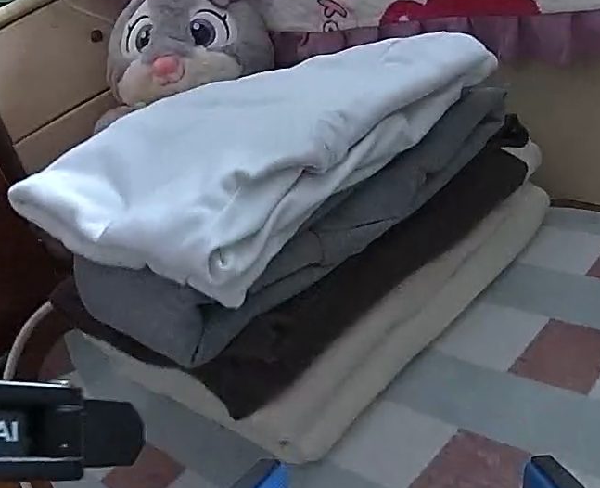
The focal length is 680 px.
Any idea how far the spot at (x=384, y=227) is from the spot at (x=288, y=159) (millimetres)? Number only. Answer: 87
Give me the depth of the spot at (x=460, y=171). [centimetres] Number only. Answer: 51.6
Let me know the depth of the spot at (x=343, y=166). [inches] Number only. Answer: 17.6
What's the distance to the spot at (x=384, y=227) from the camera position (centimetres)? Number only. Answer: 47.0
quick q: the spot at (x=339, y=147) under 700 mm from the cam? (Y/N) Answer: Y
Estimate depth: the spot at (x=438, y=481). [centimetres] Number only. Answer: 41.8
